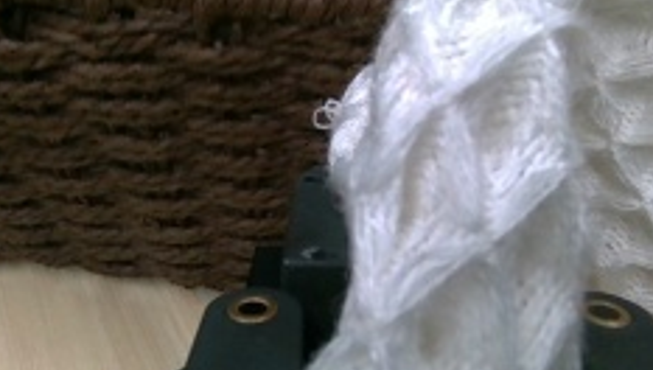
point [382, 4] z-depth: 117 mm
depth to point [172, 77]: 136 mm
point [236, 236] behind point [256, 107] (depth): 39 mm
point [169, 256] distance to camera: 189 mm
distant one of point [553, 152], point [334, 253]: point [334, 253]
